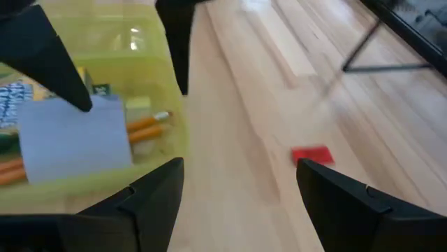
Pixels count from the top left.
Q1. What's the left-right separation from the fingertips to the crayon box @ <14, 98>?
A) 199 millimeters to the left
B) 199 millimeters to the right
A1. A)

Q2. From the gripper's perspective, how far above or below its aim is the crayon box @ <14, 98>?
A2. 8 millimeters up

